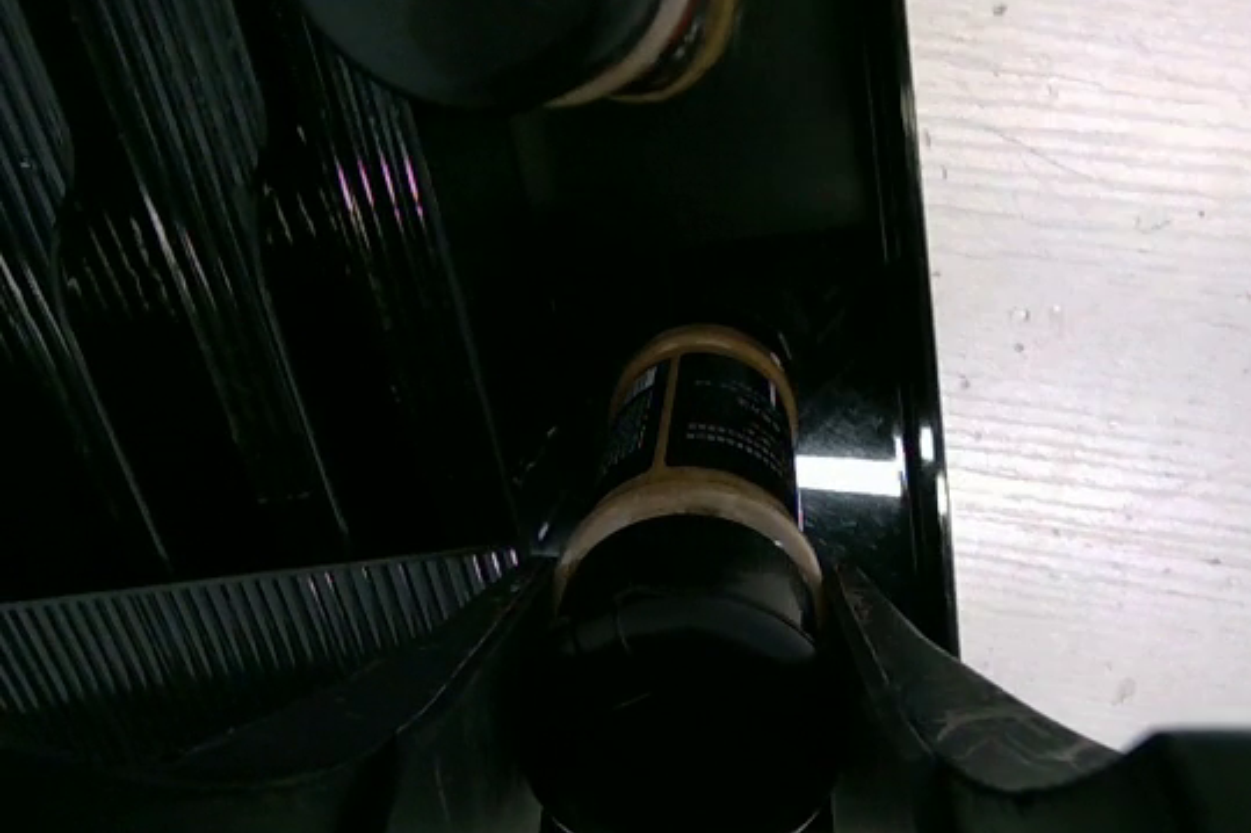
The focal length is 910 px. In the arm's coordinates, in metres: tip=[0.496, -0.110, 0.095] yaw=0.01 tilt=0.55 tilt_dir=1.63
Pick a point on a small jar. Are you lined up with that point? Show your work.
Small jar: pixel (697, 437)
Where the gripper would land: (692, 582)
Offset right in the image ≈ 0.000 m
Offset up in the image ≈ 0.024 m
Image right, in the arm's axes = (cos(yaw), sin(yaw)) = (cos(0.01), sin(0.01)) = (1.000, 0.010)
Image up, in the arm's axes = (-sin(yaw), cos(yaw)) = (-0.010, 1.000)
Move = offset right · image right + offset up · image up = 0.000 · (1.000, 0.010) + 0.024 · (-0.010, 1.000) = (0.000, 0.024) m
Target = tip + move = (0.496, -0.110) + (0.000, 0.024) = (0.496, -0.086) m
Distance to move = √(0.000² + 0.024²) = 0.024 m
Lined up (within 0.02 m)? 0.024 ≥ 0.02, so no
